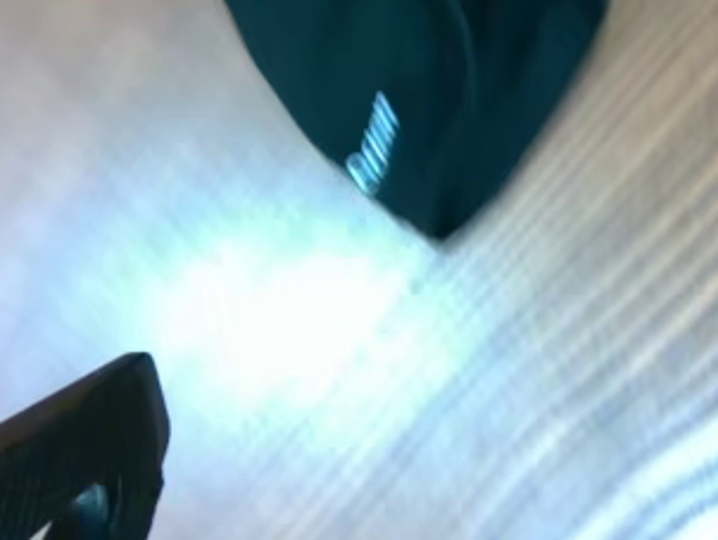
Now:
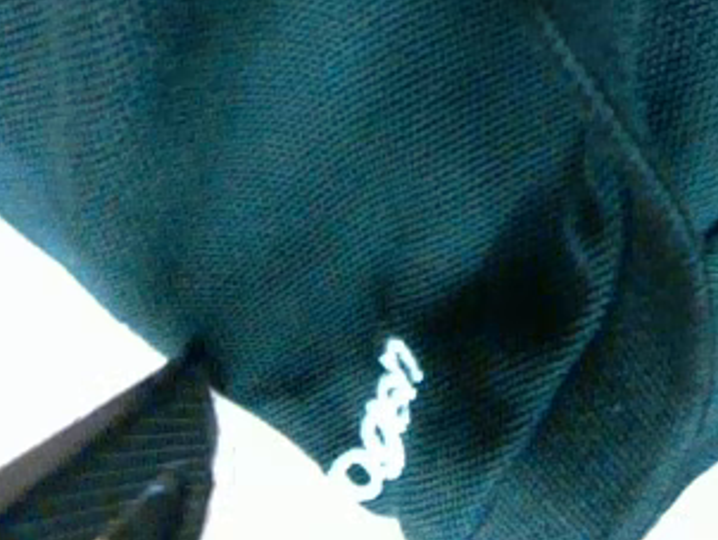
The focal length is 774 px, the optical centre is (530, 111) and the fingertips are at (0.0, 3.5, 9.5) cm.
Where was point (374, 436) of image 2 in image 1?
[366, 147]
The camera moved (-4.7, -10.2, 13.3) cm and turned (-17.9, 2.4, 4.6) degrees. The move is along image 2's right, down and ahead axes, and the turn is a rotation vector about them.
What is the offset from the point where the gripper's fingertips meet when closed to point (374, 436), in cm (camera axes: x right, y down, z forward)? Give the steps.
In image 1: (366, 147)
Lens distortion: small
Corrected for the turn = (366, 147) rotated by (17.9, -2.4, -4.6) degrees = (319, -85)
Disparity in y = -85 - 436 = -521 px
Pixels from centre = -85 - 111 = -196 px
Depth = (focal length × move down - pixels from centre × move ahead) / disparity = (774 × (-10.2) - (-196) × 13.3) / (-521) = (-7894.8 - (-2606.8)) / (-521) = -5288 / (-521) = 10.1 cm
Right of the camera = (x - centre x) × depth / focal length = (374 - 530) × 10.1 / 774 = -2.0 cm
Down from the camera = (y - centre y) × depth / focal length = (436 - 111) × 10.1 / 774 = 4.2 cm
Offset = (right, down, depth) - fingertips = (-2.0, 4.2, 10.1) - (0.0, 3.5, 9.5) = (-2.0, 0.7, 0.6) cm
Would closing now pinch that exact spot? maybe
